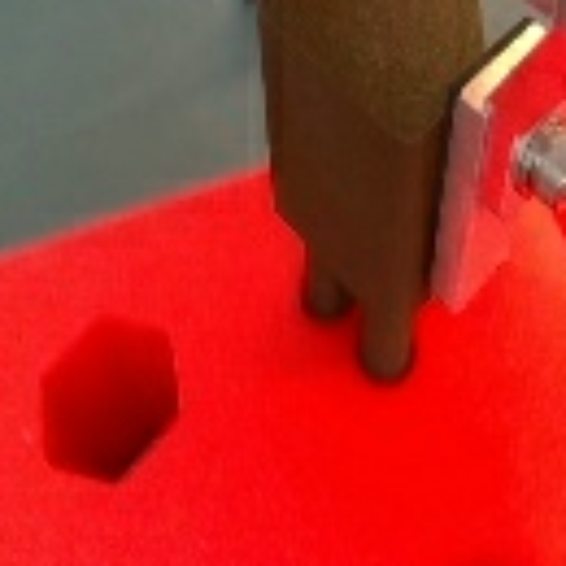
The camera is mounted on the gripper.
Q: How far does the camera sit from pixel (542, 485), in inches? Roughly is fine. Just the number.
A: 6
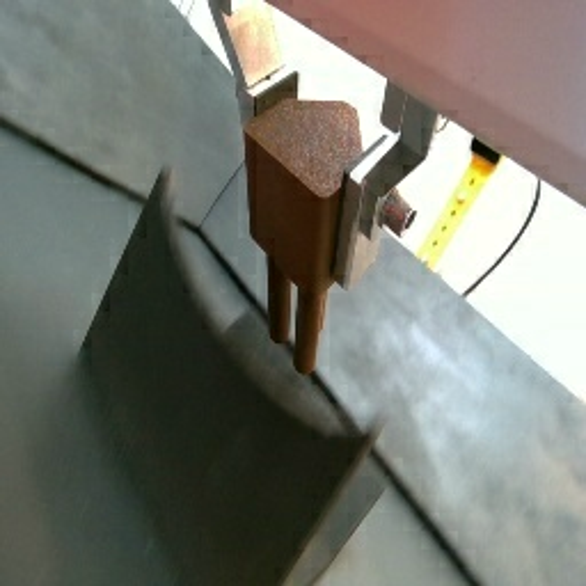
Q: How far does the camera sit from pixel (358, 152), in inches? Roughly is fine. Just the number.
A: 5
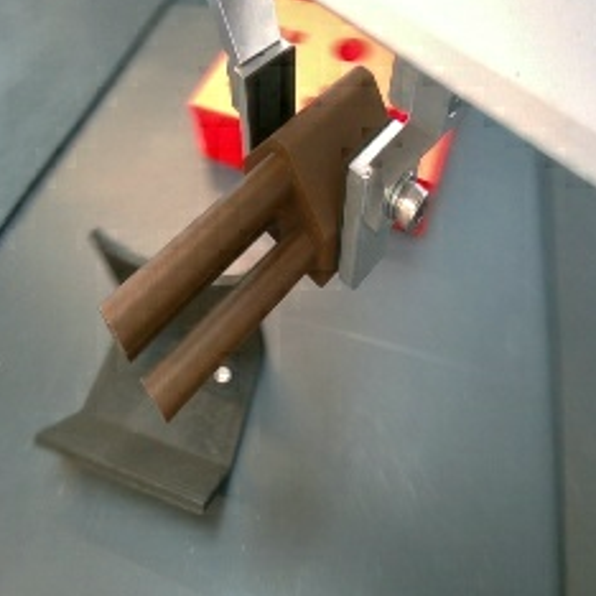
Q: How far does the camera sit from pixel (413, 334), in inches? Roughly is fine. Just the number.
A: 12
